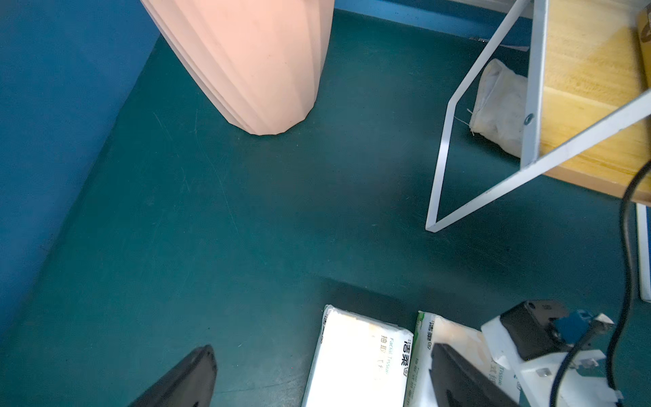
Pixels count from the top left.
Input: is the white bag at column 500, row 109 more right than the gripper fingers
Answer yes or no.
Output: yes
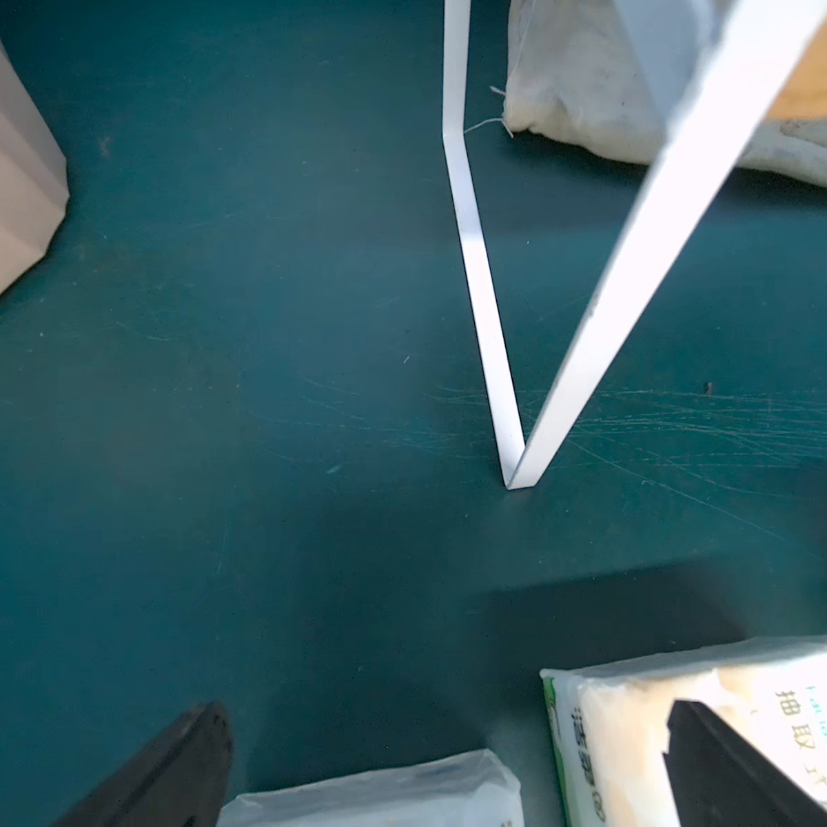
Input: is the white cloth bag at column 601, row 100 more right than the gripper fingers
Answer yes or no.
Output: yes
